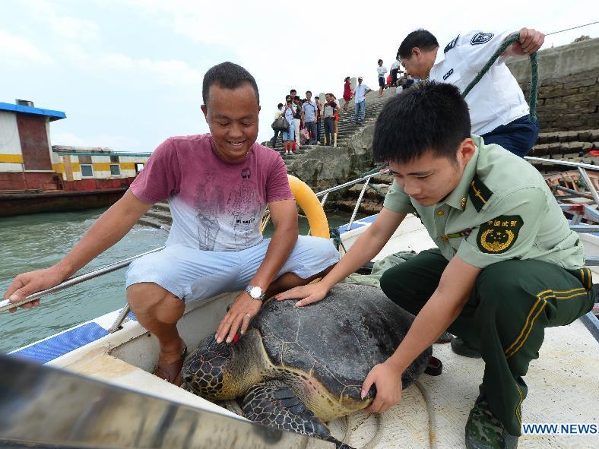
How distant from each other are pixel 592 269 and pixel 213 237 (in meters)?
3.35

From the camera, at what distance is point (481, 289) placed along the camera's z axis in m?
1.27

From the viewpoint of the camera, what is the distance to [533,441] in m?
1.39

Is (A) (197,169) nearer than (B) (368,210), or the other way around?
(A) (197,169)

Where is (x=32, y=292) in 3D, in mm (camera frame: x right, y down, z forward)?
(-1114, 285, 1404)

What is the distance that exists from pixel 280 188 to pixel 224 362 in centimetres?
101

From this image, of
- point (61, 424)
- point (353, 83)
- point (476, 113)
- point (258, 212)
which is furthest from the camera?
point (353, 83)

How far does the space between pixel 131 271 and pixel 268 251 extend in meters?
0.69

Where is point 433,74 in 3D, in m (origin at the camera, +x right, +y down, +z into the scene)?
(1.08, -1.20, 2.71)

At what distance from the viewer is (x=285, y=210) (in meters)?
2.00

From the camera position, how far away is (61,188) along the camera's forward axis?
43.5ft

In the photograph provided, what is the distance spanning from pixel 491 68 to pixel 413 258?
5.17ft

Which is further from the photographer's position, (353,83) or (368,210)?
(353,83)

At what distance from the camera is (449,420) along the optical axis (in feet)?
4.93

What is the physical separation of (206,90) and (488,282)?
59.1 inches

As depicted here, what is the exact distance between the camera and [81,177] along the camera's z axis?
14.0 meters

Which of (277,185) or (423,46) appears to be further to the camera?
(423,46)

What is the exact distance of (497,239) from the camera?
1.23m

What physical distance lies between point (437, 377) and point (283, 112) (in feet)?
39.7

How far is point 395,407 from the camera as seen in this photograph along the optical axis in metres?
1.61

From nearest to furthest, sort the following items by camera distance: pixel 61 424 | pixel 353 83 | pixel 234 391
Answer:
pixel 61 424
pixel 234 391
pixel 353 83

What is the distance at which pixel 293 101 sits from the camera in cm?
1328

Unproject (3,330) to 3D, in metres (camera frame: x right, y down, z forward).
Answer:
(-3.58, 1.28, 4.07)
